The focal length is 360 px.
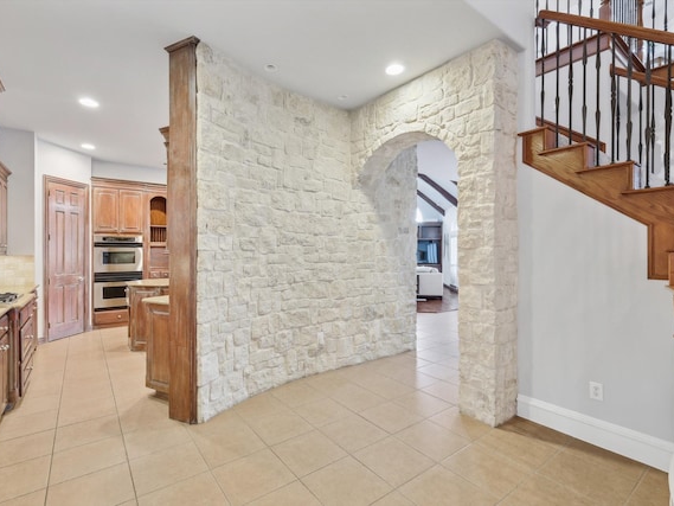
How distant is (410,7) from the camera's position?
2.37 meters

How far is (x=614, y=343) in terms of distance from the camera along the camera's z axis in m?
2.39

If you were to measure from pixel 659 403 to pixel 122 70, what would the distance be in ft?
15.5

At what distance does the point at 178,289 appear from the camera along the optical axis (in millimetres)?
2715

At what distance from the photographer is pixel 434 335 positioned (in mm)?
5525

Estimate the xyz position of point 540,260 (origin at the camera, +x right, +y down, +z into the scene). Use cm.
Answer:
(153, 5, 273)

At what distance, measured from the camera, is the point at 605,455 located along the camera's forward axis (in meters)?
2.35

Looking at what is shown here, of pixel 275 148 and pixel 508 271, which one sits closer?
pixel 508 271

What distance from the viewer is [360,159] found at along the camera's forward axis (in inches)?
158

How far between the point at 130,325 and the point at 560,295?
4.90 meters

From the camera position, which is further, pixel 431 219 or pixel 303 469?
pixel 431 219

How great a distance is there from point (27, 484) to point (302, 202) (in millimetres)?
2857

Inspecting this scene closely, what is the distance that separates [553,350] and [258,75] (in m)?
3.32

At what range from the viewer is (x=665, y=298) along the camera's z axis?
220 centimetres

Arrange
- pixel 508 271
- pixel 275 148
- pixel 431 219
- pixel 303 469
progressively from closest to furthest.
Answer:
1. pixel 303 469
2. pixel 508 271
3. pixel 275 148
4. pixel 431 219

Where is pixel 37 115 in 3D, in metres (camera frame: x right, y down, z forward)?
(-3.51, -1.61, 4.09)

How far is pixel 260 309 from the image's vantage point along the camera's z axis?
128 inches

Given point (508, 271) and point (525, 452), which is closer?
point (525, 452)

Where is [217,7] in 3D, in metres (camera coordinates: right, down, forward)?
(-0.79, -1.62, 2.34)

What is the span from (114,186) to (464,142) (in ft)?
19.1

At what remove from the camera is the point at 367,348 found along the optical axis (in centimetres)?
422

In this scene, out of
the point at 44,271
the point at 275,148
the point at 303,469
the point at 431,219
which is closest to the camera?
the point at 303,469

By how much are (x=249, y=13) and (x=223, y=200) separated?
1327 millimetres
